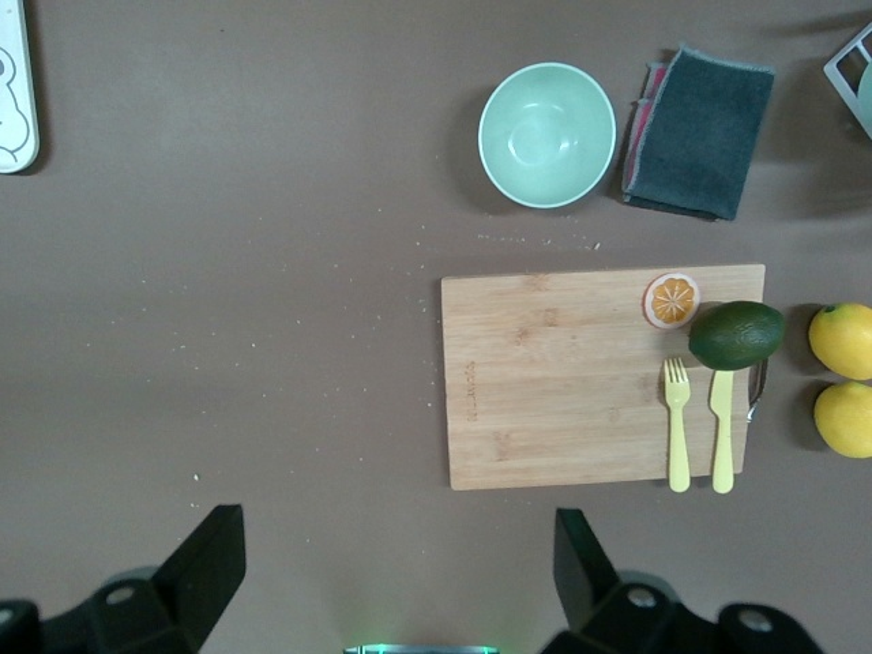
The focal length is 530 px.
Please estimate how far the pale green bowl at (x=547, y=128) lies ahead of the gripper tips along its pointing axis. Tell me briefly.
I'd say 14.0 inches.
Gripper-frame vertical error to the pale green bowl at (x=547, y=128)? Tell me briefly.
I'd say 8.2 inches up.
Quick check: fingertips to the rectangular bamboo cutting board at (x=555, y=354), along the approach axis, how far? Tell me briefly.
15.2 inches in the pointing direction.
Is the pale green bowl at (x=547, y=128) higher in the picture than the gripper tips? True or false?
True.
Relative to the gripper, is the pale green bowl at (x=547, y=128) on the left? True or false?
false
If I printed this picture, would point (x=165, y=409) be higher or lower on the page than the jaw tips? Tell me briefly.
Point (x=165, y=409) is higher in the picture.
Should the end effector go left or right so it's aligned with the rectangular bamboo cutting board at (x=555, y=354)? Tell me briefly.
I'm going with right.
